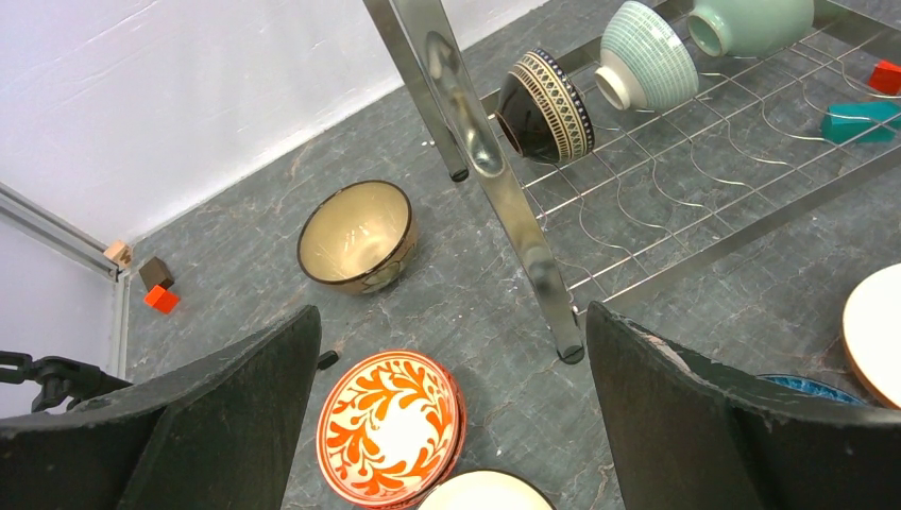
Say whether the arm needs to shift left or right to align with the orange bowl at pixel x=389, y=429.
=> Left
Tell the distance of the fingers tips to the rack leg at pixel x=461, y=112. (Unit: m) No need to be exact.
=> Roughly 0.13 m
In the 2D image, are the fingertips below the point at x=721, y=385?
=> No
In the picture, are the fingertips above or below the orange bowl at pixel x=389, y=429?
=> Above
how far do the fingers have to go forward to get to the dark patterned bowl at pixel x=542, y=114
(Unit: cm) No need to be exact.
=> Roughly 27 cm
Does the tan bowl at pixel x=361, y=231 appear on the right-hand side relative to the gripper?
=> No
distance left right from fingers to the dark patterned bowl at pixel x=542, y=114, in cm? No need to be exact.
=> 8 cm right
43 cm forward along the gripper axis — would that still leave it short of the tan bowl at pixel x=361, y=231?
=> No
